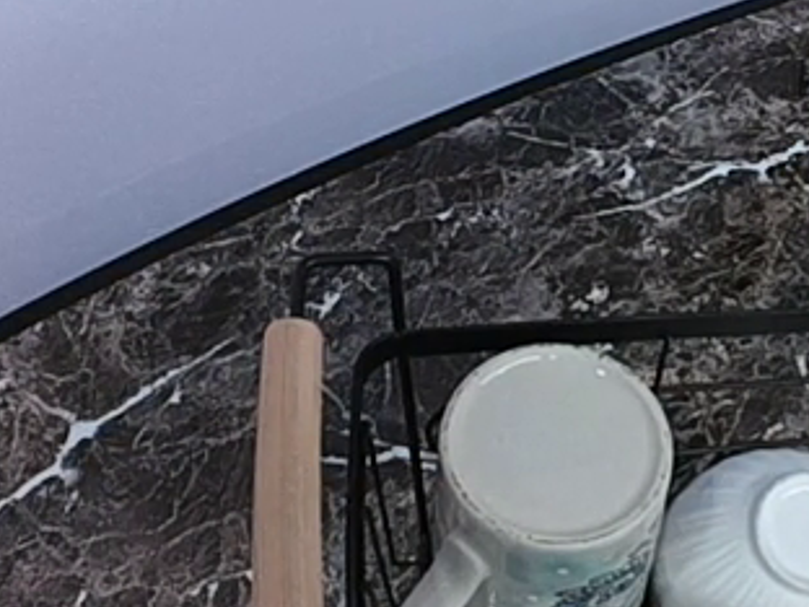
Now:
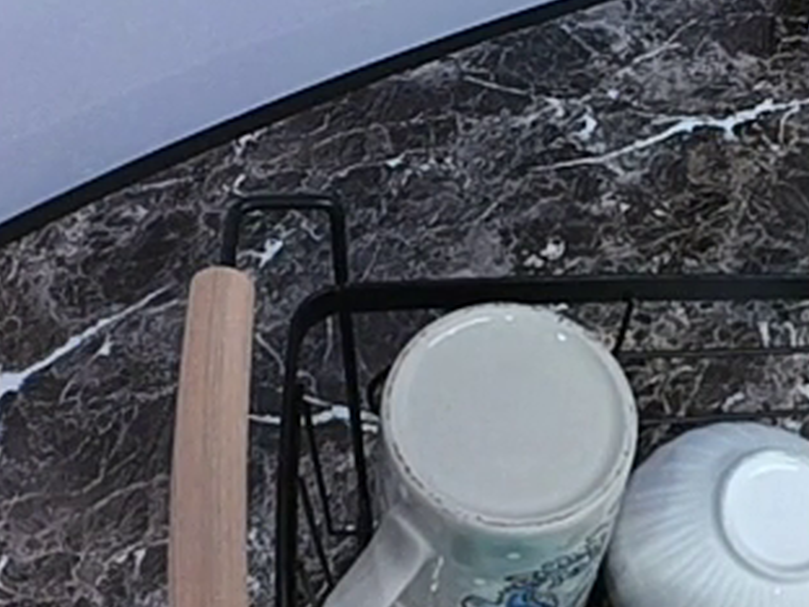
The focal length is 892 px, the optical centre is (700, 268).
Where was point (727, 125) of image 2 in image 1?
[761, 168]
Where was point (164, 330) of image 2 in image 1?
[231, 379]
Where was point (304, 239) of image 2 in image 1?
[361, 291]
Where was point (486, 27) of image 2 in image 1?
[526, 83]
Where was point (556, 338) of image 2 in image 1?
[596, 373]
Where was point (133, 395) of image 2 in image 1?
[203, 440]
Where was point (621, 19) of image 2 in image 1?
[655, 70]
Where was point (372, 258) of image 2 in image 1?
[426, 307]
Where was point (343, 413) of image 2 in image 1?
[403, 453]
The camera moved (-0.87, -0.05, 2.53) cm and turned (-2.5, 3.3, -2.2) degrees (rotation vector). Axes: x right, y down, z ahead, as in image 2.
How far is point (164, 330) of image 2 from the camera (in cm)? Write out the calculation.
Same point in image 1: (231, 379)
Lens distortion: too large to triangulate
Estimated depth: about 39.3 cm
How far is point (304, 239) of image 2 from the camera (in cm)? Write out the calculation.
Same point in image 1: (361, 291)
Lens distortion: too large to triangulate
Estimated depth: about 45.1 cm
